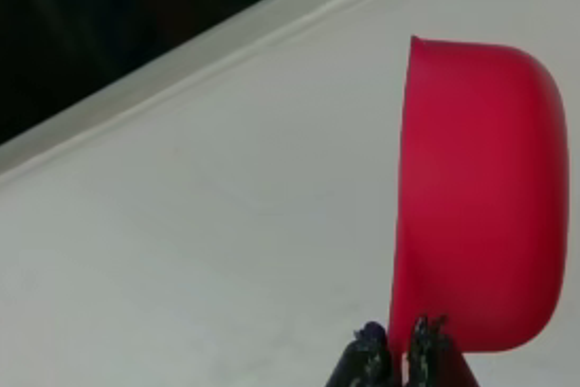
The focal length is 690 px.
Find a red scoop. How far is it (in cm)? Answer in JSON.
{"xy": [481, 252], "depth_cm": 10.4}
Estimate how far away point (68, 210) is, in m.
0.52
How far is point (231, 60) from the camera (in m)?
0.45
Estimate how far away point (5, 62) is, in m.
1.26
